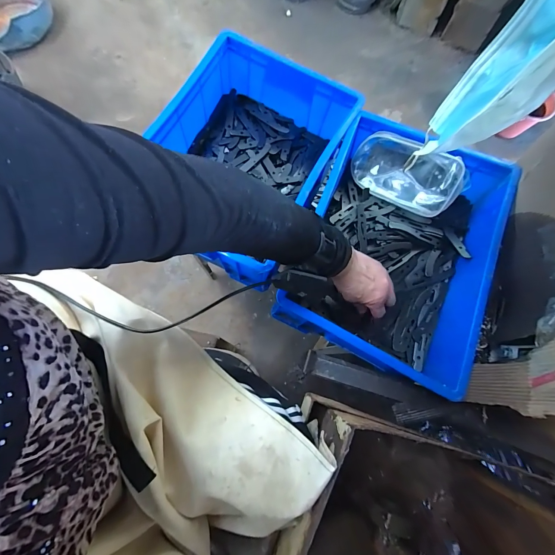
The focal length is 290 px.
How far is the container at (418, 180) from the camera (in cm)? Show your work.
Opposite edges: (353, 155), (460, 194)
Physical size ≈ 21.8 cm
Size in the image = √((460 − 353)² + (194 − 155)²) = 114 px
Depth = focal length × physical size / size in the image = 290 × 21.8 / 114 = 55.5 cm
